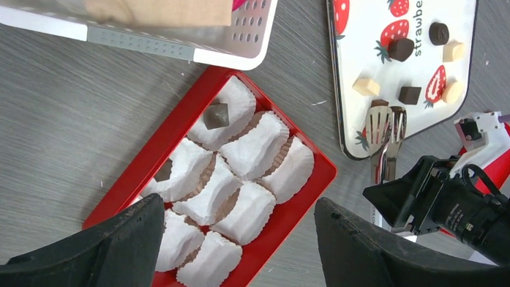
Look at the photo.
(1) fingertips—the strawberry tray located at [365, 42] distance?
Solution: about 36.6 cm
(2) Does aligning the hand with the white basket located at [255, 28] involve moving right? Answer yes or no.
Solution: yes
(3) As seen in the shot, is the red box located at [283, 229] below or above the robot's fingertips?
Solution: below
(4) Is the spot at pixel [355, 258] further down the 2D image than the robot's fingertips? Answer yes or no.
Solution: yes
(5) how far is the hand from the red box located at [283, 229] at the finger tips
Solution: about 28.0 cm
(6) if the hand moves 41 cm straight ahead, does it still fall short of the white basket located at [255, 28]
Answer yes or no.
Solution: no
